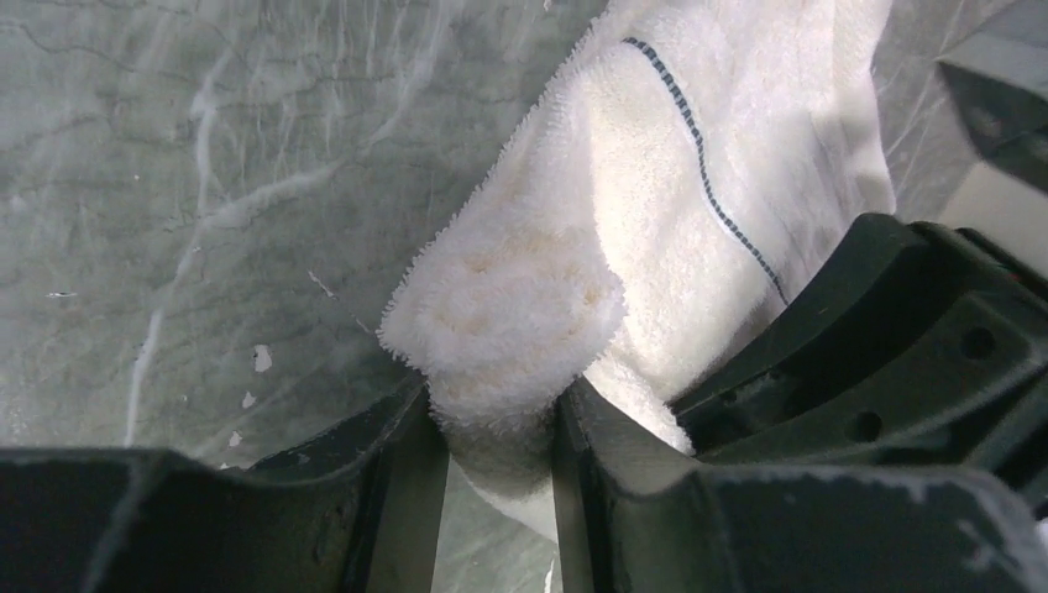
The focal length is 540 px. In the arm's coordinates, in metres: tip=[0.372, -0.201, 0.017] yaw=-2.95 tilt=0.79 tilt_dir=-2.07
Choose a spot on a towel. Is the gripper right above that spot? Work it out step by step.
Towel: pixel (688, 172)
Spot straight below the gripper: (477, 346)
Offset right in the picture ≈ 0.057 m
Offset up in the picture ≈ 0.051 m
Picture right, in the arm's axes = (cos(yaw), sin(yaw)) = (cos(-2.95), sin(-2.95)) = (-0.982, -0.190)
Picture up, in the arm's axes = (-sin(yaw), cos(yaw)) = (0.190, -0.982)
Move = offset right · picture right + offset up · picture up = 0.057 · (-0.982, -0.190) + 0.051 · (0.190, -0.982) = (-0.046, -0.061) m
Goal = tip + move = (0.372, -0.201) + (-0.046, -0.061) = (0.326, -0.262) m
Length of the move = √((-0.046)² + (-0.061)²) = 0.076 m
Lined up (within 0.02 m)? 0.076 ≥ 0.02, so no
